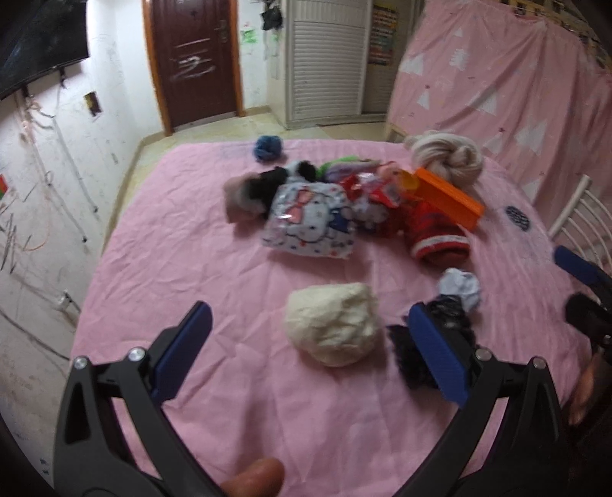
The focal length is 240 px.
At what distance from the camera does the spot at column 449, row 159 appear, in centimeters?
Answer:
Its depth is about 22.8 centimeters.
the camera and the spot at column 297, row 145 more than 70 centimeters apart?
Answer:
No.
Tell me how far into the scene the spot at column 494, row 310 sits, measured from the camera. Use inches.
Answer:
6.0 inches or so.
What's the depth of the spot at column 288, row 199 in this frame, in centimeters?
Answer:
That's 17.7 centimeters.
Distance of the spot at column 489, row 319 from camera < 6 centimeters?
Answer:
No.
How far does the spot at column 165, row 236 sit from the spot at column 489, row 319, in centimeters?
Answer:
~29.7 centimeters
